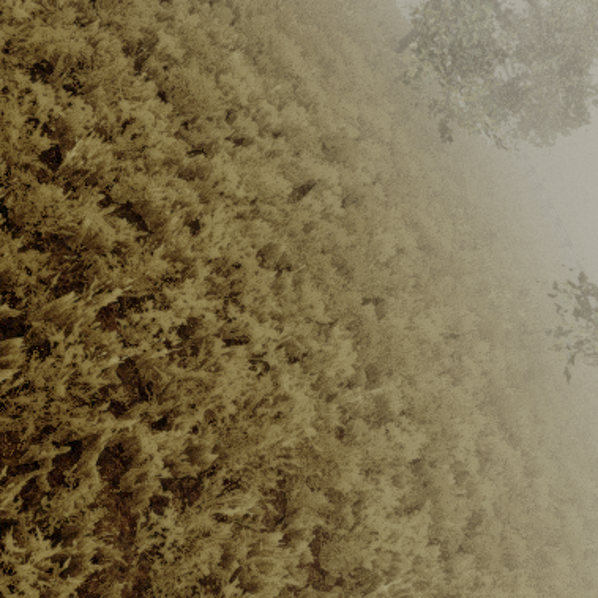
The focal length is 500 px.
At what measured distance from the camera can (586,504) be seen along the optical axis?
10256 millimetres

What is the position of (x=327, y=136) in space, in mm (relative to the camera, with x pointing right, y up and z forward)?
(533, 2965, 8848)

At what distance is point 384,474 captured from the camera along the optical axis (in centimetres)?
589

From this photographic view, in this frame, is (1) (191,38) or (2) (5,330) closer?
(2) (5,330)

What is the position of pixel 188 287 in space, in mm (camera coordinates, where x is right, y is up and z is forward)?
(-963, 135, 4785)

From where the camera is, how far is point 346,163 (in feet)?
30.6

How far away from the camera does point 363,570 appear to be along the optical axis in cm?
537

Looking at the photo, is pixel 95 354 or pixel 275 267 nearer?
pixel 95 354

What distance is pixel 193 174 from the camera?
600 centimetres

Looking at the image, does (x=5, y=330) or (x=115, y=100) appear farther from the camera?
(x=115, y=100)

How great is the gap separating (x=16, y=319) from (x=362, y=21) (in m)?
14.5

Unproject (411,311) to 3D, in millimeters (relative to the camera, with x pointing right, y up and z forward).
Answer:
(1884, -178, 8271)

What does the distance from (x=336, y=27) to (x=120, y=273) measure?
1138 cm

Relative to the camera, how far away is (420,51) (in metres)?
12.0

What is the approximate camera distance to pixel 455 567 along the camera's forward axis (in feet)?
20.5

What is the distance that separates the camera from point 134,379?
4.42m

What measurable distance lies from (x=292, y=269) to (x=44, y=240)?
9.96 ft

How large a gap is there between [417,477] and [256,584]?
2.80m

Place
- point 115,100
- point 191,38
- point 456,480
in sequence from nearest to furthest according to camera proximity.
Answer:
point 115,100 → point 191,38 → point 456,480

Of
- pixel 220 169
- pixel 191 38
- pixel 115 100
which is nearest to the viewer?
pixel 115 100

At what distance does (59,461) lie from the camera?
148 inches

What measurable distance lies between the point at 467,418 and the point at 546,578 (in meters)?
2.63
